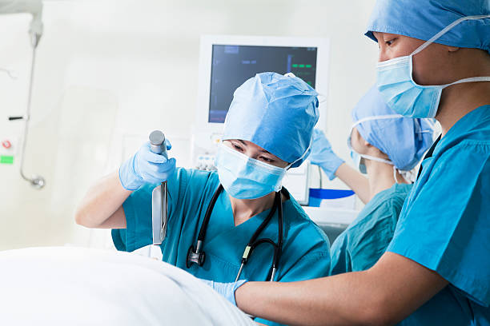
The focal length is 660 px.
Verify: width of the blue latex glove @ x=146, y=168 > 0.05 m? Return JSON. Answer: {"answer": true}
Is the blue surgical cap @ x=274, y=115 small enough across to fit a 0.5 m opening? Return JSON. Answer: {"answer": true}
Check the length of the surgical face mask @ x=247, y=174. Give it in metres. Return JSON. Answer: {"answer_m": 0.17}
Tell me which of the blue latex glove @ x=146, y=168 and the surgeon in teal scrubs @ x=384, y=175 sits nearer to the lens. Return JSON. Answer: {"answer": "blue latex glove"}
